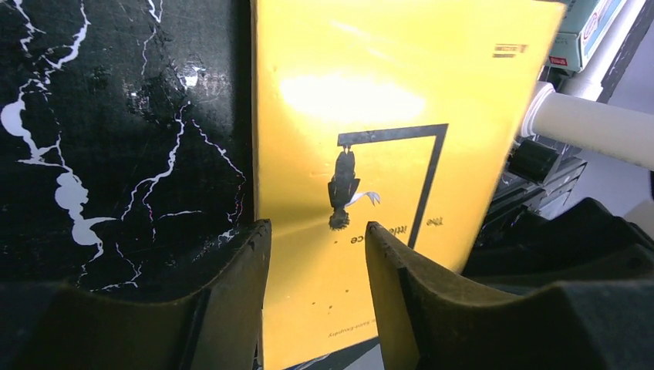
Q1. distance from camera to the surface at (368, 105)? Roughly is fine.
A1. 14 centimetres

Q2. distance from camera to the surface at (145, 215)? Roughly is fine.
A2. 12 centimetres

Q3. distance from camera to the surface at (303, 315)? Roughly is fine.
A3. 19 centimetres

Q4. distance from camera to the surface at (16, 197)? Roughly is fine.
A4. 10 centimetres

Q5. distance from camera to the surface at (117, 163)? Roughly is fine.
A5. 11 centimetres

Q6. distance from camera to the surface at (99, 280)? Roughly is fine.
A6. 12 centimetres

